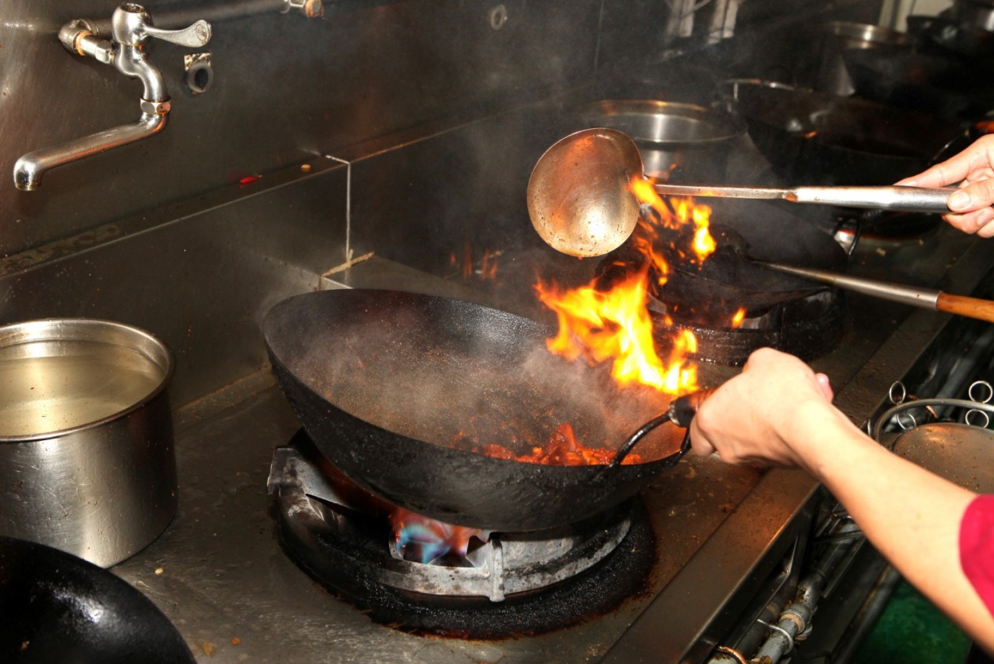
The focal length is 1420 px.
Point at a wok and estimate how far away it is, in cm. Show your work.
Position in the image: (456, 406)
Endpoints: (265, 341), (656, 474)
Size in pixels = √((656 - 265)² + (474 - 341)²) = 413 px
Real size ≈ 40.2 cm
Depth = focal length · real size / size in pixels = 1420 · 40.2 / 413 = 138.2 cm
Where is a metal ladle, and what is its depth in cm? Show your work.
Position in the image: (612, 211)
Endpoints: (528, 192), (948, 195)
Size in pixels = √((948 - 528)² + (195 - 192)²) = 420 px
Real size ≈ 44.6 cm
Depth = focal length · real size / size in pixels = 1420 · 44.6 / 420 = 150.8 cm
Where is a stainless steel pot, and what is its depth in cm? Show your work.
Position in the image: (671, 135)
Endpoints: (581, 109), (729, 153)
Size in pixels = √((729 - 581)² + (153 - 109)²) = 154 px
Real size ≈ 20.6 cm
Depth = focal length · real size / size in pixels = 1420 · 20.6 / 154 = 189.9 cm
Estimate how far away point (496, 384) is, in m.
1.425
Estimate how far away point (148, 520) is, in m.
1.310
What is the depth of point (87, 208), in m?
1.427
